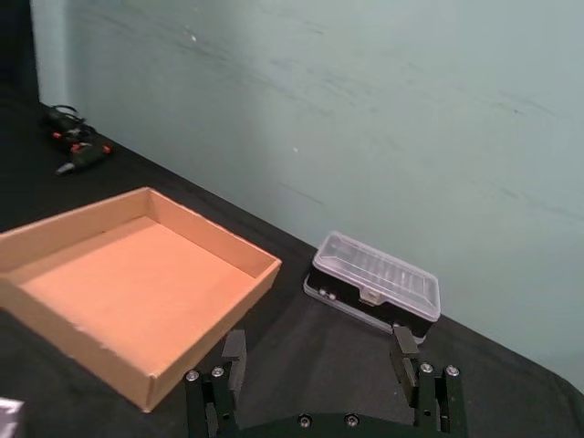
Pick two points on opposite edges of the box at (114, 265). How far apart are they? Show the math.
Real size ≈ 20.6 cm
Edges: (48, 218), (218, 340)
Size in the image = sqrt((218 - 48)^2 + (340 - 218)^2) = 209 px
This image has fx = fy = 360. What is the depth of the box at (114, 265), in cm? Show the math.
Distance from the camera = focal length * real size / size in the image = 360 * 20.6 / 209 = 35.5 cm
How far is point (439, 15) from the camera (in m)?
0.60
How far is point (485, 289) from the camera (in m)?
0.72
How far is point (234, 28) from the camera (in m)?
0.77
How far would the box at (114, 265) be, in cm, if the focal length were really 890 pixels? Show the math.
Distance from the camera = focal length * real size / size in the image = 890 * 20.6 / 209 = 87.7 cm
